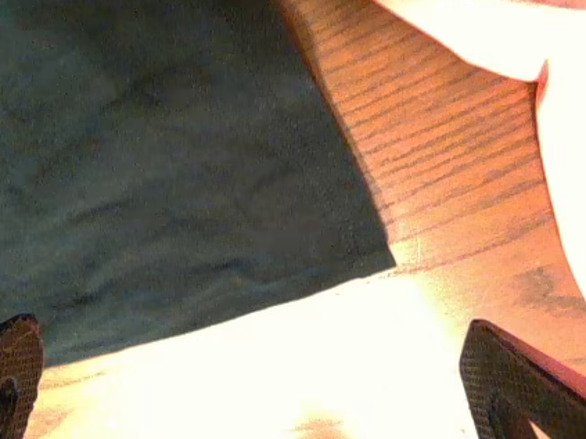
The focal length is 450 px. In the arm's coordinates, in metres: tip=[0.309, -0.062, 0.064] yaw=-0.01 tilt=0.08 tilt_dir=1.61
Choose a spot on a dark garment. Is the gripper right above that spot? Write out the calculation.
Dark garment: at (86, 172)
Spot straight below the gripper: (252, 211)
Error right in the image ~ -0.061 m
Error up in the image ~ 0.014 m
Image right, in the arm's axes = (cos(yaw), sin(yaw)) = (cos(-0.01), sin(-0.01)) = (1.000, -0.010)
Image up, in the arm's axes = (-sin(yaw), cos(yaw)) = (0.010, 1.000)
Move = error right * image right + error up * image up = -0.061 * (1.000, -0.010) + 0.014 * (0.010, 1.000) = (-0.061, 0.015) m
Target = tip + move = (0.309, -0.062) + (-0.061, 0.015) = (0.248, -0.047) m
Length of the move = sqrt((-0.061)**2 + 0.015**2) = 0.063 m
Lined up (within 0.02 m)? 0.063 >= 0.02, so no
